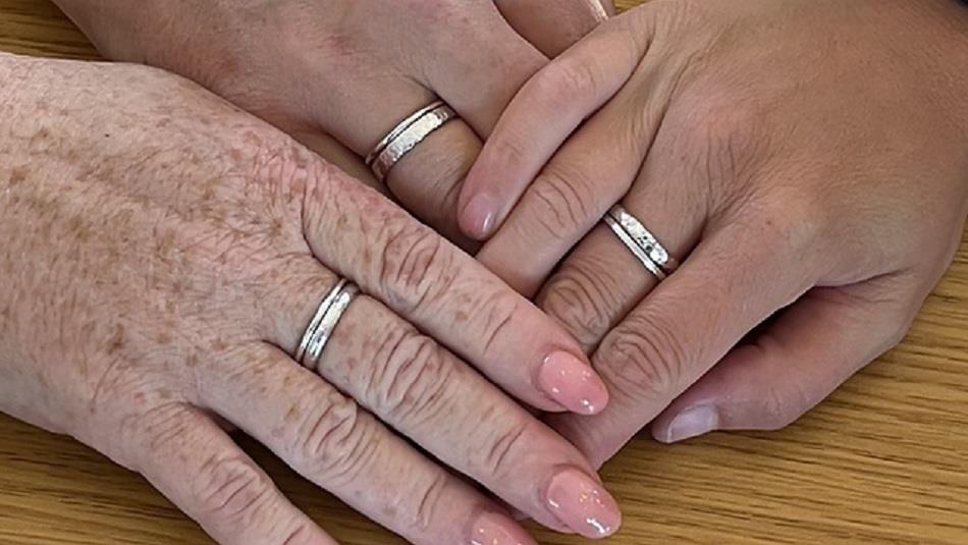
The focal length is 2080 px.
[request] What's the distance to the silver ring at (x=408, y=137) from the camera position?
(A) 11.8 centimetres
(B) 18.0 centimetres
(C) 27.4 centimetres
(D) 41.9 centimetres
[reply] D
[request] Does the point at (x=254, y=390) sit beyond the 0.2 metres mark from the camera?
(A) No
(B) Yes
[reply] B
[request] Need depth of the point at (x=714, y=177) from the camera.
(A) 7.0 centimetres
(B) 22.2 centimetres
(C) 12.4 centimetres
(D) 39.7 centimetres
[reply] D
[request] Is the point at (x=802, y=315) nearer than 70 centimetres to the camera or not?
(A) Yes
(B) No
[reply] A
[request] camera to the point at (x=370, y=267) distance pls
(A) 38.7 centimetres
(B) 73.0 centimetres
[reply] A
